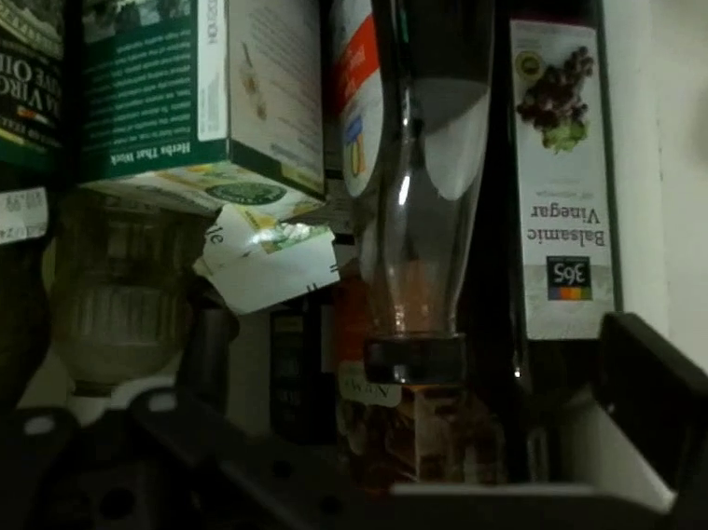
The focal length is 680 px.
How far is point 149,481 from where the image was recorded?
109 millimetres

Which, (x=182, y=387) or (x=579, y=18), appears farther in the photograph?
(x=579, y=18)

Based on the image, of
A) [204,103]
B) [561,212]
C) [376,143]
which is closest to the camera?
[204,103]

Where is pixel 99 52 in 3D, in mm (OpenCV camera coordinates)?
(-94, -78, 243)

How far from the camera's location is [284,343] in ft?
1.639

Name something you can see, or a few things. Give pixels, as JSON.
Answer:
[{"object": "clear bottle", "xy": [414, 157]}]

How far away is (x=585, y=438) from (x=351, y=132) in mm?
178

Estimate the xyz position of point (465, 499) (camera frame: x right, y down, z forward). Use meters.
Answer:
(0.015, 0.032, 0.096)

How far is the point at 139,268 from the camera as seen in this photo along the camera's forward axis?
1.009ft

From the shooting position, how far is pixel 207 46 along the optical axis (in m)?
0.225

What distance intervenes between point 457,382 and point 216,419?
166 millimetres

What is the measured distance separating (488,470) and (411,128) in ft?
0.664

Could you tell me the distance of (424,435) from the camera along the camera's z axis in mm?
349

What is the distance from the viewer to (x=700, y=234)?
23.8 cm

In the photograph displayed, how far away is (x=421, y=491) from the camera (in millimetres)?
98

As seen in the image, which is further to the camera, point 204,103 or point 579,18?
point 579,18

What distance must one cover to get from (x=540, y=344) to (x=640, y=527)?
0.216 m

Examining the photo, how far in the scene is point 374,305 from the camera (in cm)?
27.0
